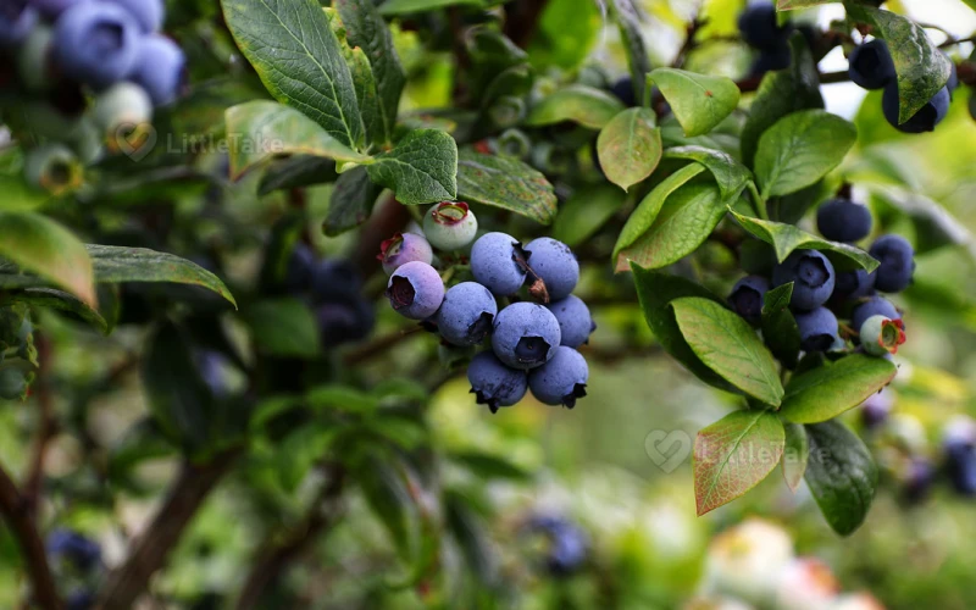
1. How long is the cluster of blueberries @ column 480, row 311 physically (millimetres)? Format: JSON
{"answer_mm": 56}
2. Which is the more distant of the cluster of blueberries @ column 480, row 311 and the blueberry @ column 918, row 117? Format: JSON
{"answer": "blueberry"}
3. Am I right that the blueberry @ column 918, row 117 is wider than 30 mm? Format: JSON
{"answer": false}
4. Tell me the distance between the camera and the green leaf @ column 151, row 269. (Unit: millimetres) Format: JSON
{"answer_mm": 258}
